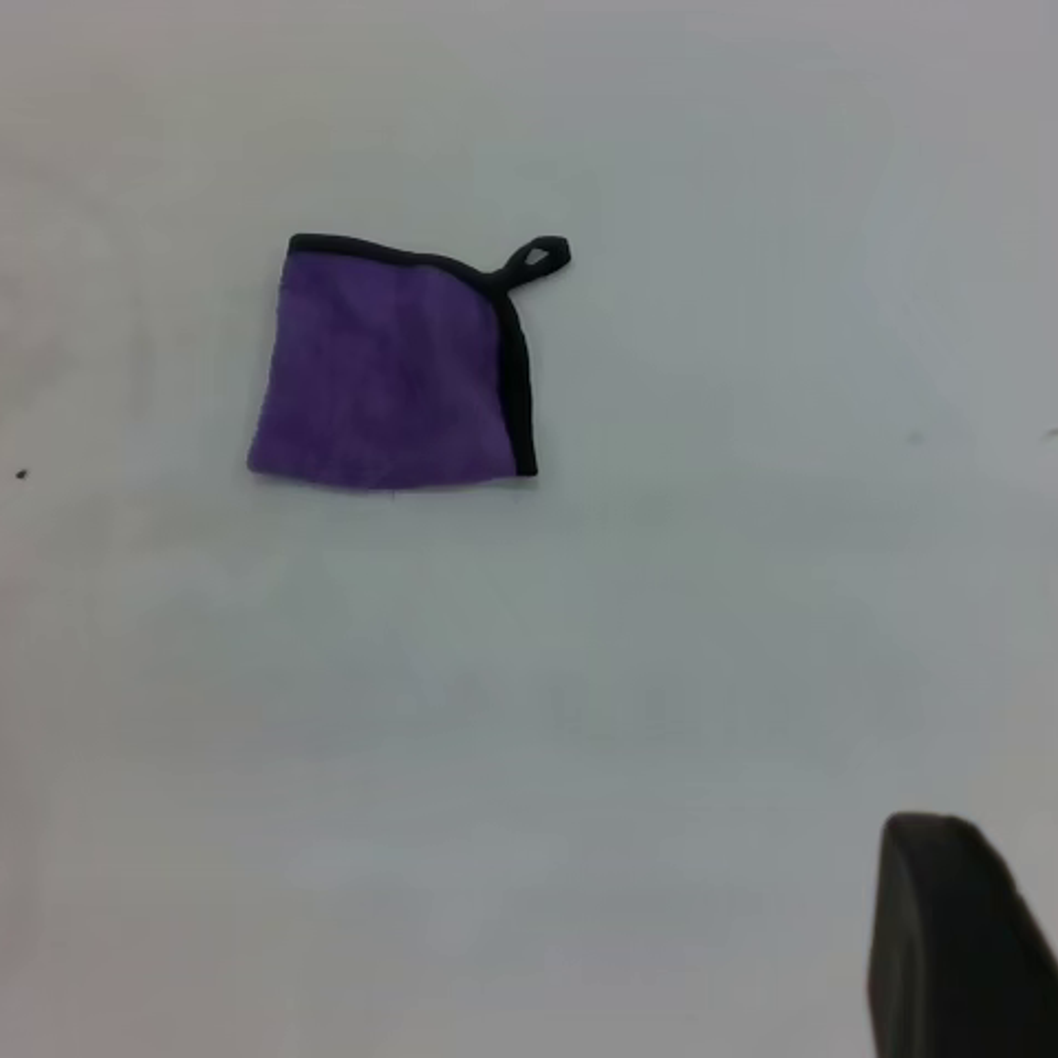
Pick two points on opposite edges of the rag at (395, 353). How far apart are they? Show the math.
Actual size ≈ 11.2 cm
Opposite edges: (276, 335), (531, 375)
Size in pixels = √((531 - 276)² + (375 - 335)²) = 258 px
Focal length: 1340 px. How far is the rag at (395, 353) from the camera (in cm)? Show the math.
Distance from the camera = focal length × actual size / size in pixels = 1340 × 11.2 / 258 = 58.2 cm
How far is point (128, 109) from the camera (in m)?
0.670
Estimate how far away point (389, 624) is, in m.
0.524
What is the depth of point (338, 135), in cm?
66.3
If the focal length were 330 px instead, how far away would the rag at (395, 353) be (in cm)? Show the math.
Distance from the camera = focal length × actual size / size in pixels = 330 × 11.2 / 258 = 14.3 cm
